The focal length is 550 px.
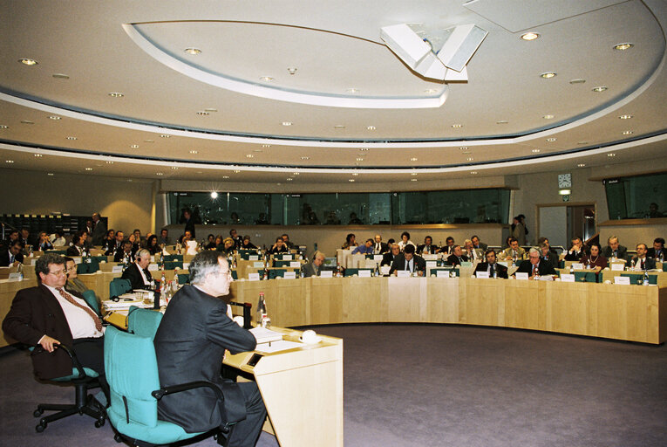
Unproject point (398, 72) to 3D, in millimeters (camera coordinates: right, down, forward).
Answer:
(928, -2134, 7789)

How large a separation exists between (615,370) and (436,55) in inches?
170

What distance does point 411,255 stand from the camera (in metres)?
10.5

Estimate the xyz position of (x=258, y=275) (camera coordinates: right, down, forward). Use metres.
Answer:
(-1.23, 0.85, 9.03)

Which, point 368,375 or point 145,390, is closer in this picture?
point 145,390

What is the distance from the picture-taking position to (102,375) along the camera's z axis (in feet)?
15.7

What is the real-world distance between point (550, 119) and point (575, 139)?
66.0 inches

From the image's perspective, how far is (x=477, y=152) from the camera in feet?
45.4

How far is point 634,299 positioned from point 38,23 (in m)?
8.36

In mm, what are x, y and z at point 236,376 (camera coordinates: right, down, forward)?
(-883, 1396, 5008)

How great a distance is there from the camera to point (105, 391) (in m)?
4.44

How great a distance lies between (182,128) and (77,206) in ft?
28.7

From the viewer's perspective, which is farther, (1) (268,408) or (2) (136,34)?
(2) (136,34)

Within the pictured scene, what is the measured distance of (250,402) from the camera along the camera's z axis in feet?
12.2

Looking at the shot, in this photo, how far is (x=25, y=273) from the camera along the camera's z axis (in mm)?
9453

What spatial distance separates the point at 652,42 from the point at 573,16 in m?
1.68

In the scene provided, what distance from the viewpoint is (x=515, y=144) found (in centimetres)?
1269

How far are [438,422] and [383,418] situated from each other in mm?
487

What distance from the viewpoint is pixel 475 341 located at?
8.32 m

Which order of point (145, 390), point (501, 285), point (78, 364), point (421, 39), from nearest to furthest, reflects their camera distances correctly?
1. point (145, 390)
2. point (78, 364)
3. point (421, 39)
4. point (501, 285)

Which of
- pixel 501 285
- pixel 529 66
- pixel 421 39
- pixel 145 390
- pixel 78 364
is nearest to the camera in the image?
pixel 145 390

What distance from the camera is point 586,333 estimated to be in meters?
8.49

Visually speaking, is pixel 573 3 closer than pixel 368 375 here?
Yes
